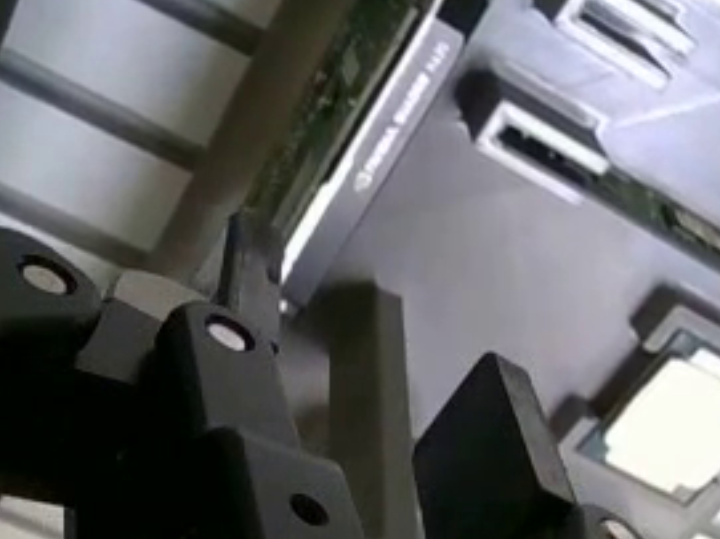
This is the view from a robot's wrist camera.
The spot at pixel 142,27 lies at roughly 29.6 cm from the camera.
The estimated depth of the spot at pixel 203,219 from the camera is 31.5 cm.
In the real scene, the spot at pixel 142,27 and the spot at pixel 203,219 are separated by 5.7 cm, point to point.
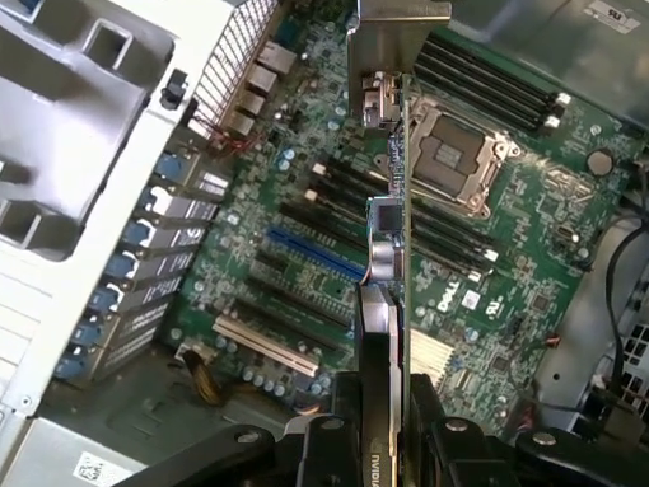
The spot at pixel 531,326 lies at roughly 39.9 cm from the camera.
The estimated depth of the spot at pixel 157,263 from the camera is 31.6 cm.
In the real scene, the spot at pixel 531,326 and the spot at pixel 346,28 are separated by 27.9 cm, point to point.
